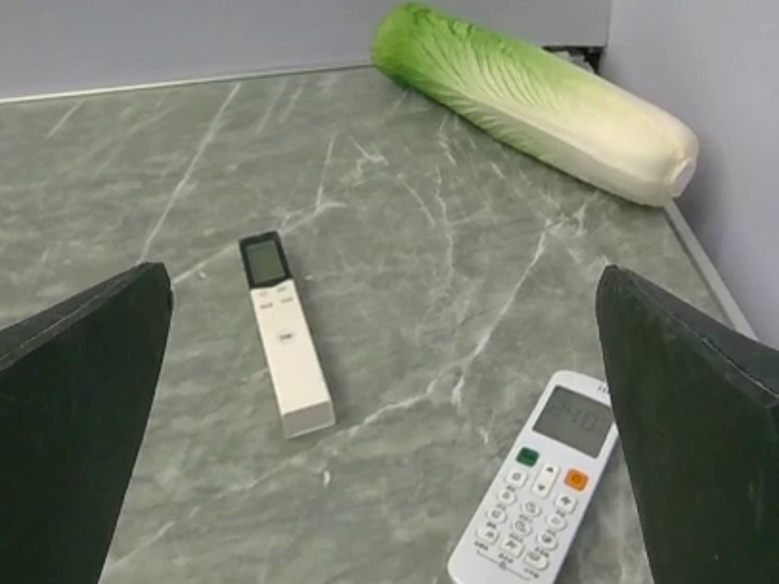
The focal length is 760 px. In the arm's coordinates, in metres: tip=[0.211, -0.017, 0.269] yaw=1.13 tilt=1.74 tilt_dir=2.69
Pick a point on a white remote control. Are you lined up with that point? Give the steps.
White remote control: at (504, 563)
Where the gripper would land if it went straight down: below the image
Error right in the image ≈ 0.035 m
Error up in the image ≈ 0.052 m
Image right, in the arm's axes = (cos(yaw), sin(yaw)) = (cos(1.13), sin(1.13)) = (0.427, 0.904)
Image up, in the arm's axes = (-sin(yaw), cos(yaw)) = (-0.904, 0.427)
Move = error right × image right + error up × image up = 0.035 × (0.427, 0.904) + 0.052 × (-0.904, 0.427) = (-0.032, 0.054) m
Goal = tip + move = (0.211, -0.017) + (-0.032, 0.054) = (0.179, 0.037) m
Length of the move = √((-0.032)² + 0.054²) = 0.063 m
Lined up (within 0.02 m)? 0.063 ≥ 0.02, so no
